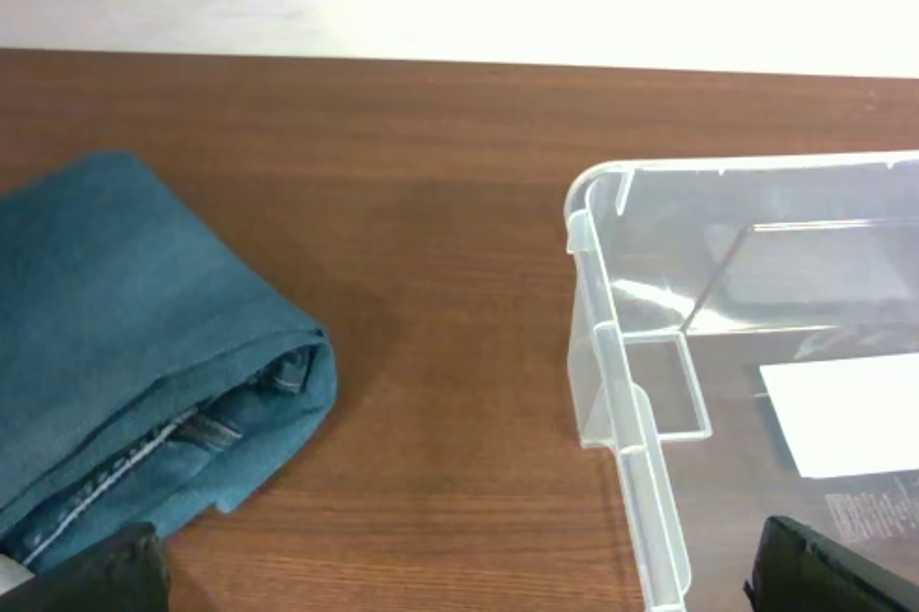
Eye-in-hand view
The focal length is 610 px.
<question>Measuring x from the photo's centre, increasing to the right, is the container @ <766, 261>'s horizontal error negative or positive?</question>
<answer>positive</answer>
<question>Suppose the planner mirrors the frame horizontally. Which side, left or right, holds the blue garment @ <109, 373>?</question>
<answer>right</answer>
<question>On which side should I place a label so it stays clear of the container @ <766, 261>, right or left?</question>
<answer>left</answer>
